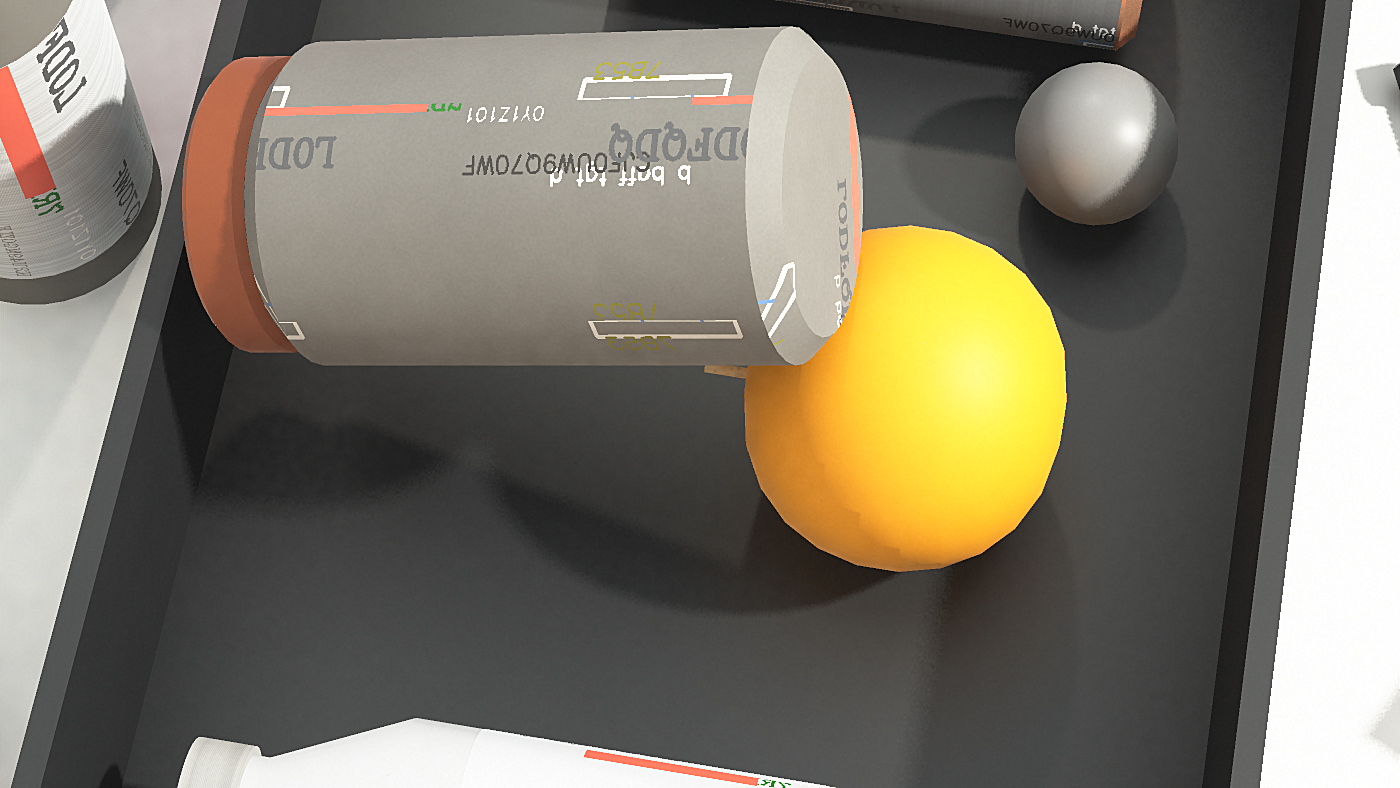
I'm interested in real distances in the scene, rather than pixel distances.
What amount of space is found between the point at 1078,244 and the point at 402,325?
0.639 feet

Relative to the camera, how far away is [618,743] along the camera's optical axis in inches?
32.18

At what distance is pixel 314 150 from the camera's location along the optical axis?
0.751 m

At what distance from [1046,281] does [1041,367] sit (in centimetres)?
8.4

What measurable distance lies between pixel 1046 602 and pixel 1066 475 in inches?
1.31

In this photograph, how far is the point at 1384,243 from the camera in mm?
870

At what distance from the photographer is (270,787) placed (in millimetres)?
771

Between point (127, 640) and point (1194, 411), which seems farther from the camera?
point (1194, 411)

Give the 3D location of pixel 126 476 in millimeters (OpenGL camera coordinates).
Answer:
(-127, -18, -772)

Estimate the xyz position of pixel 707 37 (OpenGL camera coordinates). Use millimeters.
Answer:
(2, 76, -744)

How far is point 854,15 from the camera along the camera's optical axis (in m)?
0.895

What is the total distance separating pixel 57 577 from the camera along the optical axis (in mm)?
839

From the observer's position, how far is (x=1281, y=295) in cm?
80.6

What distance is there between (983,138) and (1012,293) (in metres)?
0.102

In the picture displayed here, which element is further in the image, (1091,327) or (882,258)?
(1091,327)

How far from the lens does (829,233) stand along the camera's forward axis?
2.477ft
